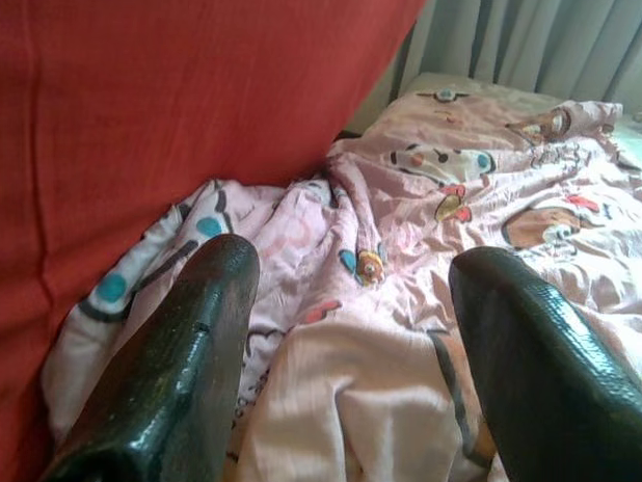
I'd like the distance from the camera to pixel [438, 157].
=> 84.5 cm, roughly.
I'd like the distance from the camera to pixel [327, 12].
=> 40.7 cm, roughly.
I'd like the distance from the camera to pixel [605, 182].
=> 91.2 cm, roughly.
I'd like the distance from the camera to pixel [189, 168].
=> 40.1 cm, roughly.
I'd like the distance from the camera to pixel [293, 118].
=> 53.4 cm, roughly.
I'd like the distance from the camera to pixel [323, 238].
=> 51.9 cm, roughly.
